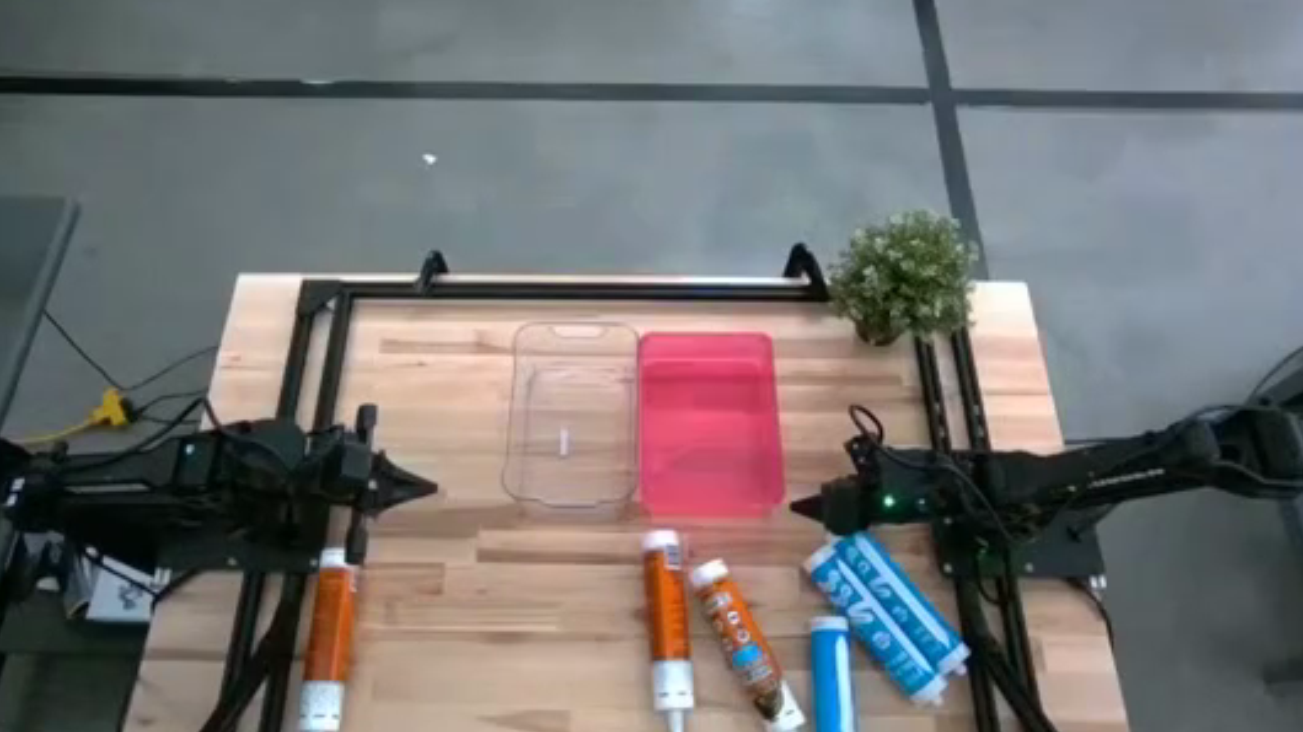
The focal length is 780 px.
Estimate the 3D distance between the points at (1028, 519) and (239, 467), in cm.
86.9
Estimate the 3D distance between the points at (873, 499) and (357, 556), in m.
0.597
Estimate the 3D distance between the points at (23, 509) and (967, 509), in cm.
104.3
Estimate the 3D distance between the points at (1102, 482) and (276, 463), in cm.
84.5
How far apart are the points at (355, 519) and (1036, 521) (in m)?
0.778
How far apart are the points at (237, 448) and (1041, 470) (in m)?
0.835
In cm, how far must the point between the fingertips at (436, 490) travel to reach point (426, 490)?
1.5
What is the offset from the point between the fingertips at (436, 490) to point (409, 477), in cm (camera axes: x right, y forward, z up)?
-2.8, -1.8, 1.6
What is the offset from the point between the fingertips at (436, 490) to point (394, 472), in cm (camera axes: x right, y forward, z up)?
-4.3, -2.6, 2.3
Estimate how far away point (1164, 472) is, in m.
0.781
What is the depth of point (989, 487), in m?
0.862
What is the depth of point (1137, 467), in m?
0.783
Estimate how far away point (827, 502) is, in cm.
90.3
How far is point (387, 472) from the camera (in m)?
0.901
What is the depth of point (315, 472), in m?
0.865
